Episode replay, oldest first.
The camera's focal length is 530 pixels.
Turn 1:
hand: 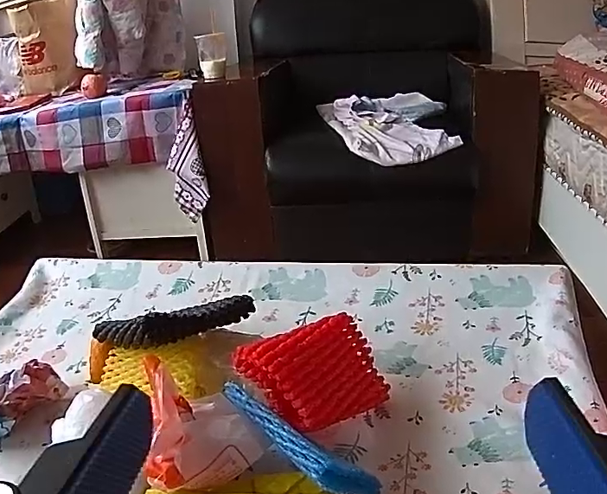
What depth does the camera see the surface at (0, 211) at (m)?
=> ~1.80 metres
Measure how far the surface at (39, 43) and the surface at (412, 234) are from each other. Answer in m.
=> ~1.40 metres
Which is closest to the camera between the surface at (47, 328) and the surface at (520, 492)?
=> The surface at (520, 492)
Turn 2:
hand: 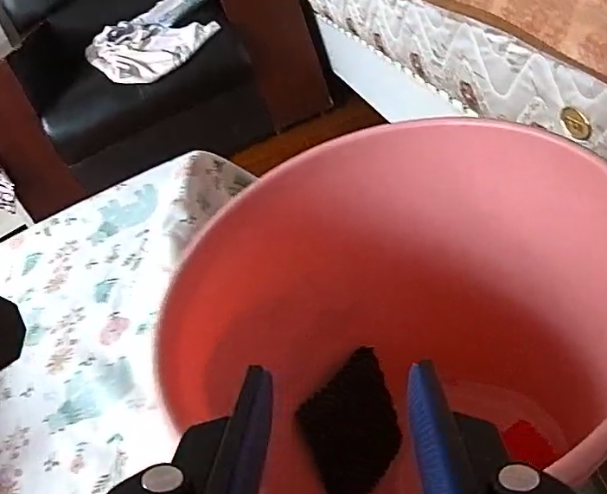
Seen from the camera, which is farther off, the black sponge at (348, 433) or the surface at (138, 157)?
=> The surface at (138, 157)
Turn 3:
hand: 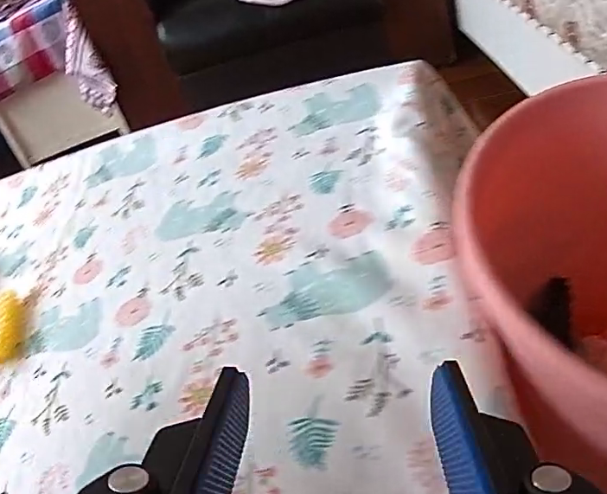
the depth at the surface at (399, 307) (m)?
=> ~0.23 metres
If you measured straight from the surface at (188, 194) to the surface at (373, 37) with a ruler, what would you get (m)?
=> ~1.07 metres
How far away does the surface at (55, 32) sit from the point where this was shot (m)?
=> ~1.22 metres
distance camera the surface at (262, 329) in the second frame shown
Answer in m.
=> ~0.31 metres
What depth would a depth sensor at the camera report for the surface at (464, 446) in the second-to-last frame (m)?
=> ~0.09 metres
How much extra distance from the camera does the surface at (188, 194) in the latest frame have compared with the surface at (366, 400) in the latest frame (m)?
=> ~0.15 metres
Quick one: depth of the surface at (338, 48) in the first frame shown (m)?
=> ~1.73 metres
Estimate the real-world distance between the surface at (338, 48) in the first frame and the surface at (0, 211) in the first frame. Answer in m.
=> ~1.39 metres
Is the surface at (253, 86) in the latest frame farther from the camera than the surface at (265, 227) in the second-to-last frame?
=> Yes
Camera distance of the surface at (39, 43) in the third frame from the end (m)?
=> ~1.59 metres
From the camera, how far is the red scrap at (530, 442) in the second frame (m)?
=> ~0.32 metres
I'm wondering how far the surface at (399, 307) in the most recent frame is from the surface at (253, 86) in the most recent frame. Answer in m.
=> ~1.19 metres
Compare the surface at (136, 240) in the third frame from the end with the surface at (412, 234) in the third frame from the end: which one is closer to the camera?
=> The surface at (412, 234) in the third frame from the end
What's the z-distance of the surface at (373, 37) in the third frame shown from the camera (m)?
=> ~1.27 metres
